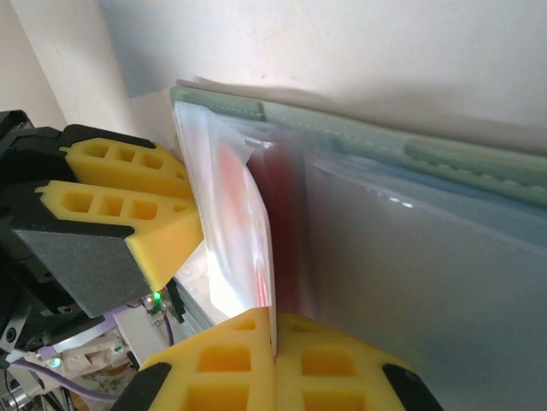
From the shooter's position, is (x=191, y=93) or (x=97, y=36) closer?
(x=191, y=93)

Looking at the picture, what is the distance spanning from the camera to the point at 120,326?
75.6 centimetres

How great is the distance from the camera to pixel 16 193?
120mm

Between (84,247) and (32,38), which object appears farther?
(32,38)

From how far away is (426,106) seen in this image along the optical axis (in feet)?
0.181

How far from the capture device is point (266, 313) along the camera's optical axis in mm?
85

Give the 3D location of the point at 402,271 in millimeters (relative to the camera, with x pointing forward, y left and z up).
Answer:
(75, -29, -15)

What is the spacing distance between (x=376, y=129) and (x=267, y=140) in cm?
3.3

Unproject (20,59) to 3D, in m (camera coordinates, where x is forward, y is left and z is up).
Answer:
(0.494, 0.372, 0.216)

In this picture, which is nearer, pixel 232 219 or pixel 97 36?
pixel 232 219

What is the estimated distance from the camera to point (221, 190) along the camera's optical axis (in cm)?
12.0

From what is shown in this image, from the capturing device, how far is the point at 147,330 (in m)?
0.742

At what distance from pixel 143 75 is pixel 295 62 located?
0.353 ft

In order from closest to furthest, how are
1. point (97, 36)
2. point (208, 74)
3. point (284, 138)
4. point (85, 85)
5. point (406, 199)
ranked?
point (406, 199) < point (284, 138) < point (208, 74) < point (97, 36) < point (85, 85)

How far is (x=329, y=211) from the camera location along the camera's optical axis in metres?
0.086

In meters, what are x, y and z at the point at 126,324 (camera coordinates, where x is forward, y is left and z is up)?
(0.757, 0.331, -0.271)

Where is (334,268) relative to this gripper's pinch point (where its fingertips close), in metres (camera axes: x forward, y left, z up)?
(0.001, -0.016, 0.016)

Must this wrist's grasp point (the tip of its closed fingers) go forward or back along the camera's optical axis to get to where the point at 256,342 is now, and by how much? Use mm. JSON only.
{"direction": "back", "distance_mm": 22}

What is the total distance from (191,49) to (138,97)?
78 mm

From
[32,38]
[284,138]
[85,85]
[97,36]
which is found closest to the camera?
[284,138]

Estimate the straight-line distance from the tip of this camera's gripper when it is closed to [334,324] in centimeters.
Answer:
2.5

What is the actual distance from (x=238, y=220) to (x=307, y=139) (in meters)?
0.047

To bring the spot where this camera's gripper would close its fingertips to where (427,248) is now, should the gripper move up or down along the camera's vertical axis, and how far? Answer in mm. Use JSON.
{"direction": "up", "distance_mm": 25}

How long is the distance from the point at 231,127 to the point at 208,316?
208 mm

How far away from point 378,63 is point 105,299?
0.138 metres

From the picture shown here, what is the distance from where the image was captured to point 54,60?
1.180 feet

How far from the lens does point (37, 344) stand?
0.341 m
